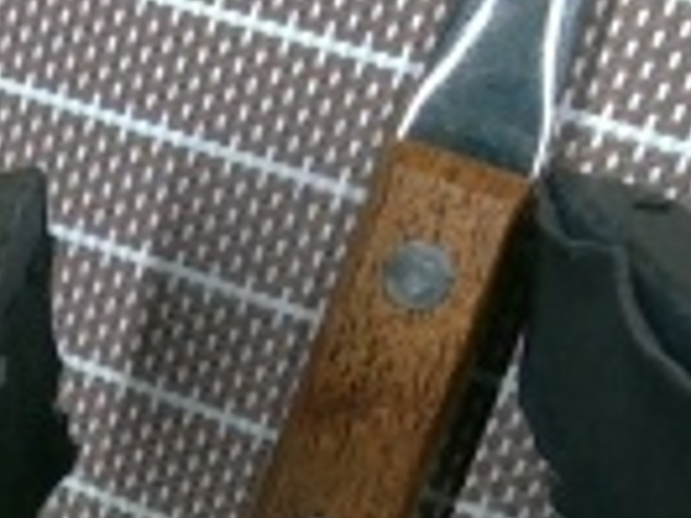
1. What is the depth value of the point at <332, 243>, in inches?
4.4 in
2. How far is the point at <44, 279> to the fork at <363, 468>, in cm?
3.4 cm
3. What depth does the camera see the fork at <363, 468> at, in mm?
104 mm
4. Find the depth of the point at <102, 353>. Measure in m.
0.118 m
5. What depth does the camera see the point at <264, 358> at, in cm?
11.5 cm
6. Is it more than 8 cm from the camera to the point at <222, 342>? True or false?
True
